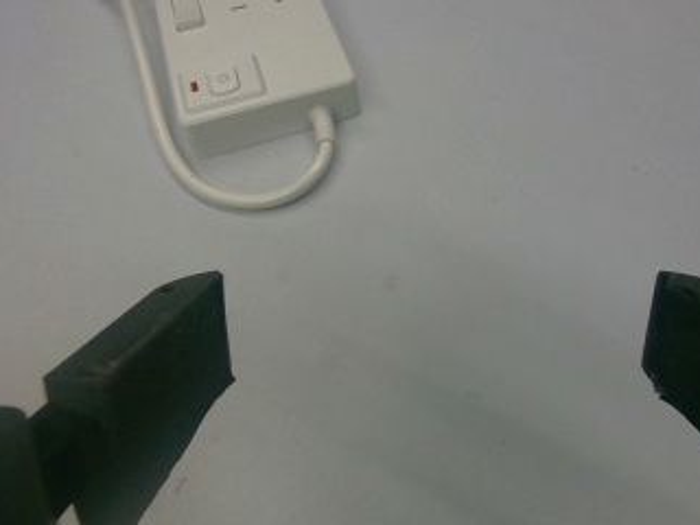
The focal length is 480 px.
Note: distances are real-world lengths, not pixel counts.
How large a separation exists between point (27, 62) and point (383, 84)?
203 millimetres

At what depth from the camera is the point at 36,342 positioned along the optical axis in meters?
0.208

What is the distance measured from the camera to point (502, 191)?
223 mm

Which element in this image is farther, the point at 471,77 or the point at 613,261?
the point at 471,77

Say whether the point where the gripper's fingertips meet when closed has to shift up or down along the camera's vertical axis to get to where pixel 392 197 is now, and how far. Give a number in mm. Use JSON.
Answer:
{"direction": "up", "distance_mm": 37}

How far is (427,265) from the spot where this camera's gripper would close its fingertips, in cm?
9.9

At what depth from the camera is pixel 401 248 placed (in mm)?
214

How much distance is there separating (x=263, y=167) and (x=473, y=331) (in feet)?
0.420

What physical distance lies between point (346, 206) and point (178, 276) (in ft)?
0.267

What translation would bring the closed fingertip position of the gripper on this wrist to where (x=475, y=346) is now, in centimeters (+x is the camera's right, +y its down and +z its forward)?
(3.3, 2.8, 8.1)

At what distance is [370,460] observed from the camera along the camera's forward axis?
177 millimetres

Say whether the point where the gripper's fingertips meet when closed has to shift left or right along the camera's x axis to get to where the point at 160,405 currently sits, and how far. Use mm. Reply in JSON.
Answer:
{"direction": "left", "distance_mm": 47}

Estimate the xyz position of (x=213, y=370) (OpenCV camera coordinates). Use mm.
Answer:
(-25, 20, 90)

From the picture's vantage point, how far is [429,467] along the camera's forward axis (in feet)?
0.571

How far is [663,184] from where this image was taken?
0.715 ft

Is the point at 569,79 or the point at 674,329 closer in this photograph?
the point at 674,329

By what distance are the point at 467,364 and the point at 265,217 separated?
112 millimetres

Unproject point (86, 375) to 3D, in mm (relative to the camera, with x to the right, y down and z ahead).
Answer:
(-34, 15, 65)

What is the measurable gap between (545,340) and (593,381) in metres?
0.024

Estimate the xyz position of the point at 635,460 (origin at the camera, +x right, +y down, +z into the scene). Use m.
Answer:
(0.107, 0.074, 0.168)

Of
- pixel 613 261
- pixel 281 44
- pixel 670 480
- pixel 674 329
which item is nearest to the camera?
pixel 674 329

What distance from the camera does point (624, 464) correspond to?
16.8 centimetres

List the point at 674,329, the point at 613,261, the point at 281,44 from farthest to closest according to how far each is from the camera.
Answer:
the point at 281,44, the point at 613,261, the point at 674,329

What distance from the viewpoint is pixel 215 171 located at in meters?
0.240

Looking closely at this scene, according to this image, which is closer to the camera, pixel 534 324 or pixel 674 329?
pixel 674 329

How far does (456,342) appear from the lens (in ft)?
0.633

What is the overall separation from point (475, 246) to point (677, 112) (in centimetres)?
13.9
